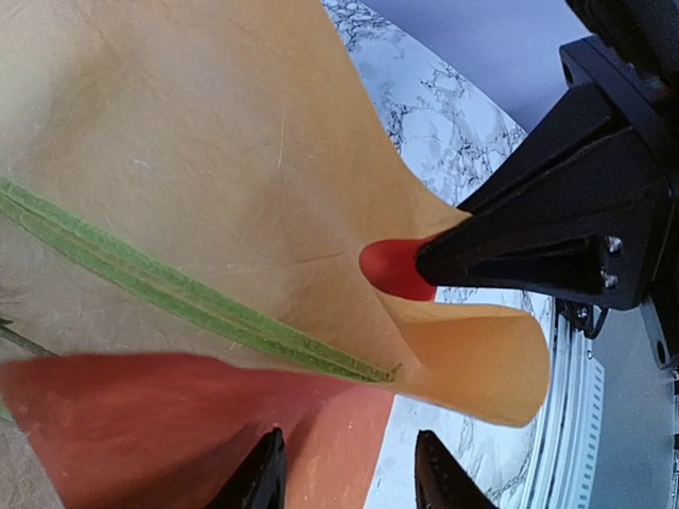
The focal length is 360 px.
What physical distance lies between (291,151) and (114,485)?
0.700ft

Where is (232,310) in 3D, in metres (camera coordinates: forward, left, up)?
(0.170, 0.056, -0.024)

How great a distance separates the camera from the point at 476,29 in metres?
0.391

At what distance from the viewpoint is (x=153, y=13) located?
0.212 meters

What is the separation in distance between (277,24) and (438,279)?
0.281 metres

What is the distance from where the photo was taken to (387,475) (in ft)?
0.569

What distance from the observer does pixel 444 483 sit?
0.211 ft

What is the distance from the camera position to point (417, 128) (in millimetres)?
300

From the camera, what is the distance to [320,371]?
17.7 cm

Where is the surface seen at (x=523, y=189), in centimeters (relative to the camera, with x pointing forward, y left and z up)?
(8.8, -4.8, 2.0)

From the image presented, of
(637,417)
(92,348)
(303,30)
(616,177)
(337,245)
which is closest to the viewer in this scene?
(616,177)

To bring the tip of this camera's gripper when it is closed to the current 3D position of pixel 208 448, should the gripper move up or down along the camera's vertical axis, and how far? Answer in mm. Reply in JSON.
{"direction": "down", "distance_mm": 31}

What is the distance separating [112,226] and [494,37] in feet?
1.608

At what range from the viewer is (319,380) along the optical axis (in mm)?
175

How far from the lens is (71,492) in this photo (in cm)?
9.9

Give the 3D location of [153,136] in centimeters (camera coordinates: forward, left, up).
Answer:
(18.2, 11.4, 7.4)

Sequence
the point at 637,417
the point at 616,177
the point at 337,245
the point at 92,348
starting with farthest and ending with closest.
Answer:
1. the point at 637,417
2. the point at 337,245
3. the point at 92,348
4. the point at 616,177

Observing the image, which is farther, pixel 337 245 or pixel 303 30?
pixel 303 30

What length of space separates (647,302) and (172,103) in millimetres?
261

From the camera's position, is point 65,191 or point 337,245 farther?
point 337,245

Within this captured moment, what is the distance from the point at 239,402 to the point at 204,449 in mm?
28

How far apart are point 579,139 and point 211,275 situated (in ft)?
0.541

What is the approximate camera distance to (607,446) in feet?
0.923

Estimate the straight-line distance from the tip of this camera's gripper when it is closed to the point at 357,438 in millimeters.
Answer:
87

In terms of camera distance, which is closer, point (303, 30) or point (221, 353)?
point (221, 353)

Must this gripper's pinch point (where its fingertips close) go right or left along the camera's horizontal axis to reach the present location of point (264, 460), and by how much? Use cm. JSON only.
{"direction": "left", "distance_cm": 2.1}

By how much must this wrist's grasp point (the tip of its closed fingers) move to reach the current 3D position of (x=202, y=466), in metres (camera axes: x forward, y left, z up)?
(0.041, 0.066, -0.039)
